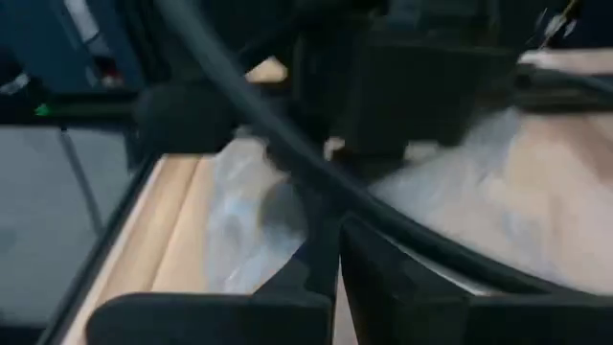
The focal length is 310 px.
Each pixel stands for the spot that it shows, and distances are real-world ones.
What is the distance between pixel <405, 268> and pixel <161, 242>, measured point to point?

12.0 in.

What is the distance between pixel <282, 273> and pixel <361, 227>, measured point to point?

1.4 in.

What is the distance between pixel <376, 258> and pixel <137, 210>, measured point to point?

13.7 in.

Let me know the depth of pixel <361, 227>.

3.7 in.

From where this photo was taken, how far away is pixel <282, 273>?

2.5 in.

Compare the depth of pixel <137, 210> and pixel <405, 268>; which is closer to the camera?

Pixel <405, 268>.

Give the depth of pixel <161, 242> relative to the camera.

12.4 in.

